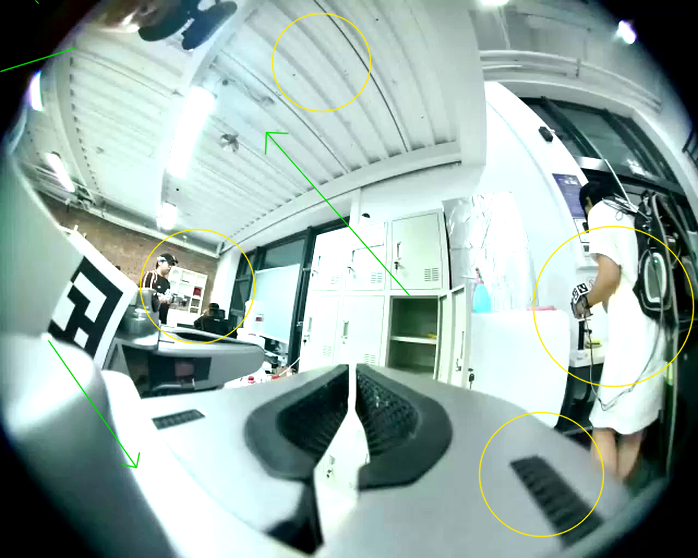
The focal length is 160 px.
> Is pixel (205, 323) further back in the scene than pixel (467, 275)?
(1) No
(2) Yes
2
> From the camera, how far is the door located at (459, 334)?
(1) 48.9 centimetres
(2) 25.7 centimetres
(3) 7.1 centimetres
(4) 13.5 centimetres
1
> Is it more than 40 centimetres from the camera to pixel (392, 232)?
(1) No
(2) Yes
2
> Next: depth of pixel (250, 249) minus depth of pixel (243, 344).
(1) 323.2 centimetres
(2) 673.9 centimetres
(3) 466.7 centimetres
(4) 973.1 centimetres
1
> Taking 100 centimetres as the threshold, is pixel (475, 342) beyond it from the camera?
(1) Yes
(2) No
2
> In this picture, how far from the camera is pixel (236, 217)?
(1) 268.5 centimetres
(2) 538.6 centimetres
1
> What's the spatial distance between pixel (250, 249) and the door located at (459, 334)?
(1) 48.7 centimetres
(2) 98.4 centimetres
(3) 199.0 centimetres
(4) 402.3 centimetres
4
